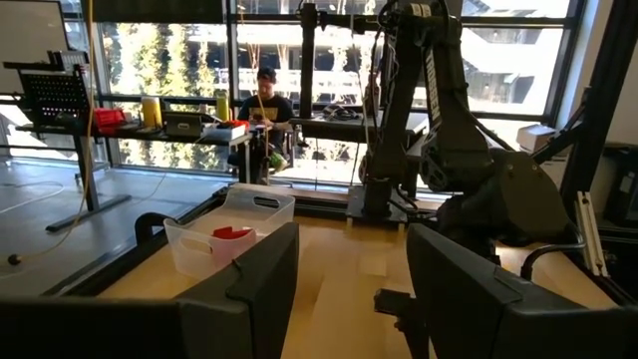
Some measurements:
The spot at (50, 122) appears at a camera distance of 2.10 m.
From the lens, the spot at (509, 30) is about 2.93 m away.
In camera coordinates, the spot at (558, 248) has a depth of 0.31 m.
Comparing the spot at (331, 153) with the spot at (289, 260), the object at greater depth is the spot at (331, 153).
